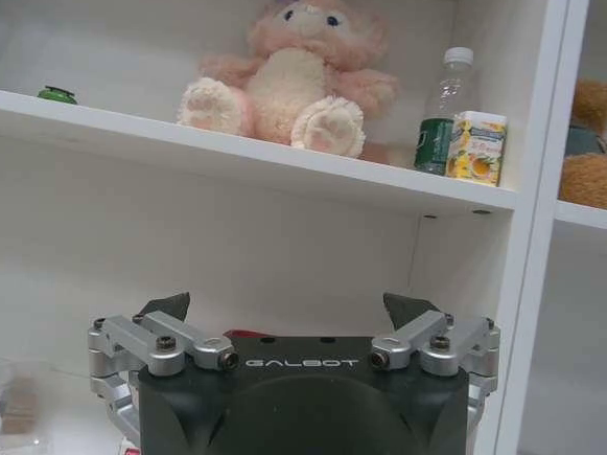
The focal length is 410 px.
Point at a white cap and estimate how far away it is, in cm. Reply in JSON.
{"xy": [457, 54], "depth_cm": 48.6}
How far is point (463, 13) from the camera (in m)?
0.597
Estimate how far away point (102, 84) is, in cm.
62.4
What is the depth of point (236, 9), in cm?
62.8
